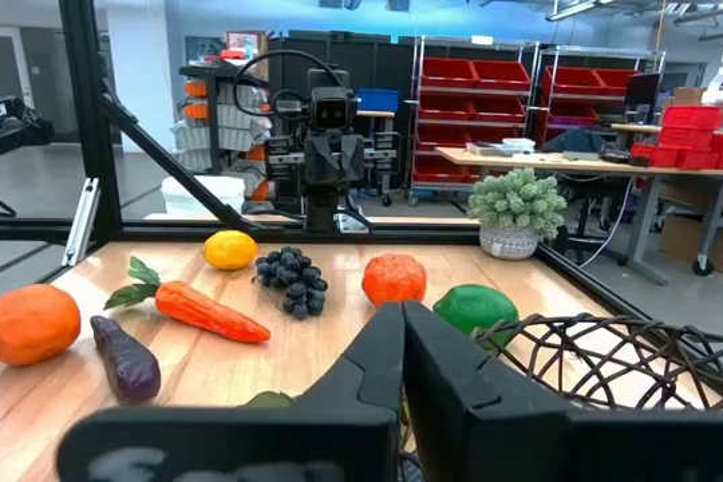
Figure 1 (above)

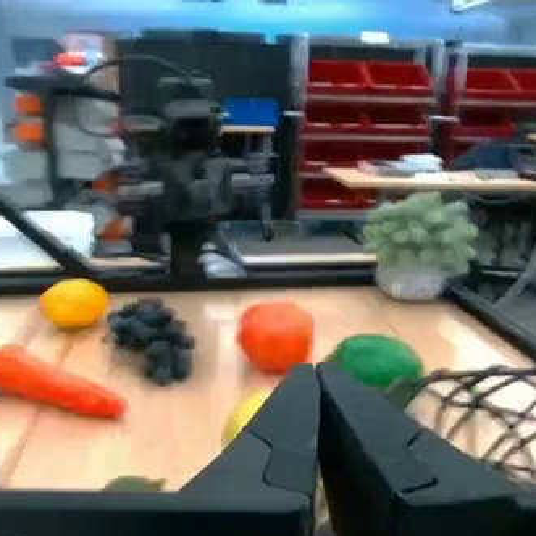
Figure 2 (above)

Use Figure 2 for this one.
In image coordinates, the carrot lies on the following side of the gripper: left.
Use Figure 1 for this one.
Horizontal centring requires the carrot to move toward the right.
